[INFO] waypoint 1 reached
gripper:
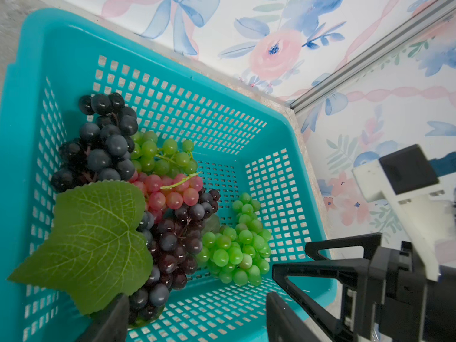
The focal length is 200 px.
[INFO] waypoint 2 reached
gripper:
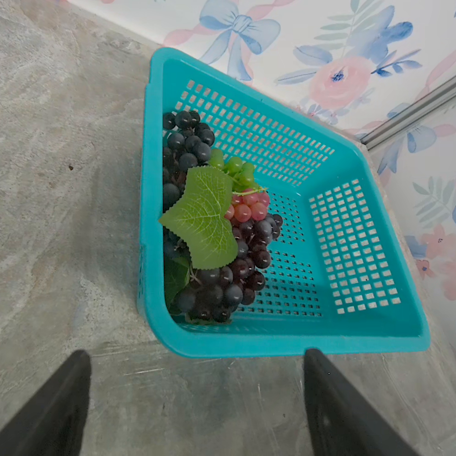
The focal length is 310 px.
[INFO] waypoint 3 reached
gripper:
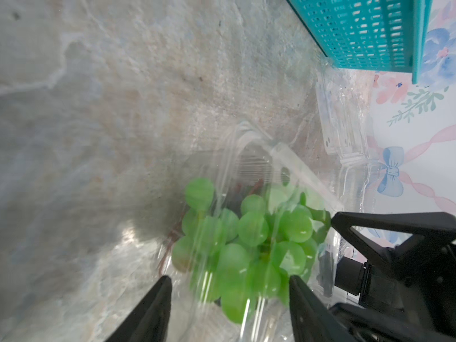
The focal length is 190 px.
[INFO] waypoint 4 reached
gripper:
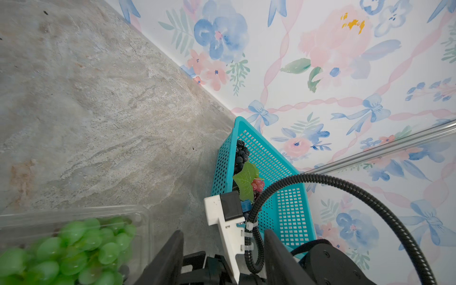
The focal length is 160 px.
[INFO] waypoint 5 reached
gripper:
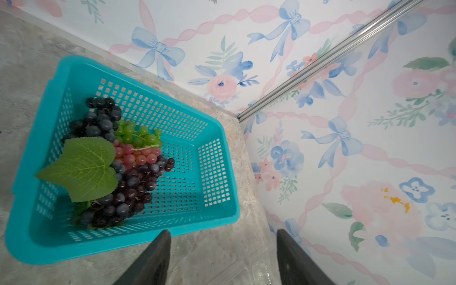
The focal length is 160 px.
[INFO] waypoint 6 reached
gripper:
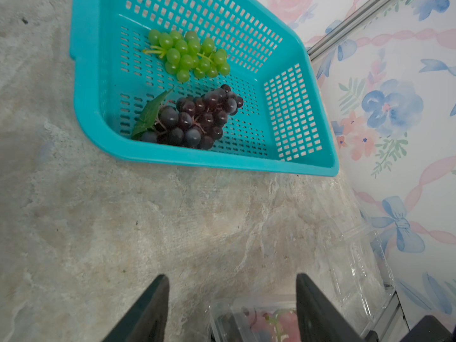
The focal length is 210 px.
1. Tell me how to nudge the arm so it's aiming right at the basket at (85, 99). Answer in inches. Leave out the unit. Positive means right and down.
[-4, -2]
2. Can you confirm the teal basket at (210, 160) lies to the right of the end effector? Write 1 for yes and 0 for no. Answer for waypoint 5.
0
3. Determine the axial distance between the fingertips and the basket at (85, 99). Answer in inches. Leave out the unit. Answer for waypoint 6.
3
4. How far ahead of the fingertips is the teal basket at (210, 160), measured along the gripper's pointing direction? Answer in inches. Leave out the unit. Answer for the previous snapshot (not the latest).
13
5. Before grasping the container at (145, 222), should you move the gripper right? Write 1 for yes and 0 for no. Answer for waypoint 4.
0
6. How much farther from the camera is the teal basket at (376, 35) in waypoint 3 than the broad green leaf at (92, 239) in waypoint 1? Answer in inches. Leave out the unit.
3
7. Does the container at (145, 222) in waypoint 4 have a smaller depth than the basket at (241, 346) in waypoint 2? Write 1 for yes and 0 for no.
0
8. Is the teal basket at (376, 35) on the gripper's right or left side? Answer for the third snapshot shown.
right
